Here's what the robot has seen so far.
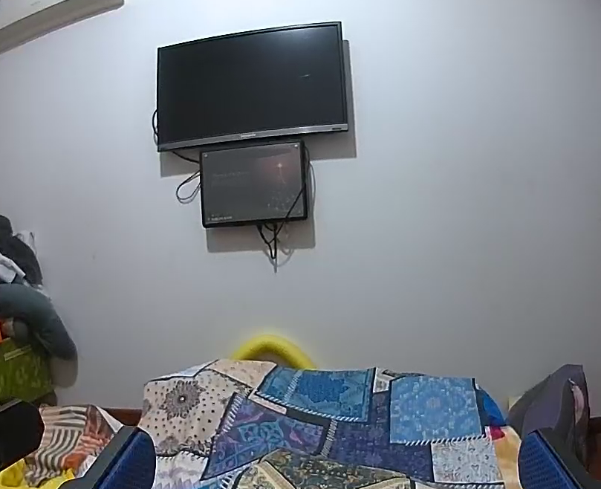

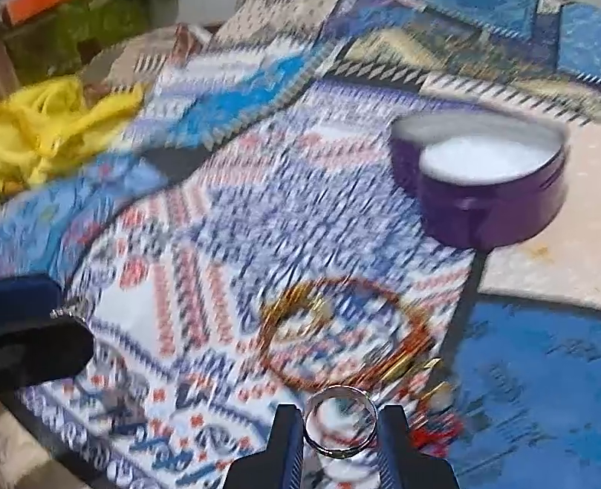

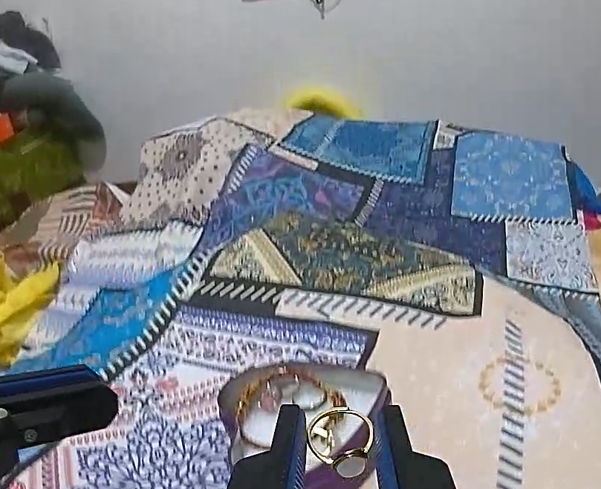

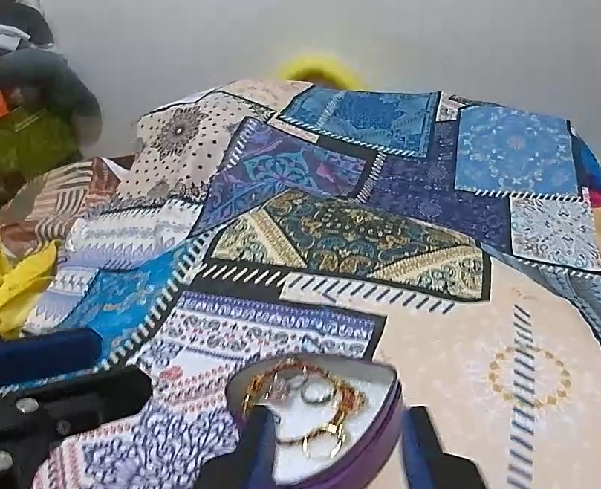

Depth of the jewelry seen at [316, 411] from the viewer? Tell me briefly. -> Depth: 0.24 meters.
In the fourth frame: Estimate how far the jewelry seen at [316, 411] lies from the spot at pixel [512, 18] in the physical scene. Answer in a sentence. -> It's about 1.36 meters.
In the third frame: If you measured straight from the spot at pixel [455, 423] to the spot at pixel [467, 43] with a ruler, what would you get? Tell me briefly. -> Best guess: 1.32 meters.
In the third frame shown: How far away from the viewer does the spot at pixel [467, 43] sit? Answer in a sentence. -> Its depth is about 1.25 meters.
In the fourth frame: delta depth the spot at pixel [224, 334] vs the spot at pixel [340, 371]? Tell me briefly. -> 0.08 meters.
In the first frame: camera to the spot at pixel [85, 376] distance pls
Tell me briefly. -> Estimated at 1.84 meters.
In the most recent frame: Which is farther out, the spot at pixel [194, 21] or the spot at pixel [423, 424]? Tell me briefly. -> Probably the spot at pixel [194, 21].
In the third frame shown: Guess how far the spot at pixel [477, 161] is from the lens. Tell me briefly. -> Estimated at 0.71 meters.
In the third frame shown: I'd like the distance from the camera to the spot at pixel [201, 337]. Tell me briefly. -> Roughly 0.36 meters.
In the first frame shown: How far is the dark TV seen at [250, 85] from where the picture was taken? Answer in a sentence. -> Its depth is about 1.64 meters.
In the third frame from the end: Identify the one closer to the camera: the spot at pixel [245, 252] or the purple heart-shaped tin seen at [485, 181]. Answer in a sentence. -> I'd say the purple heart-shaped tin seen at [485, 181].
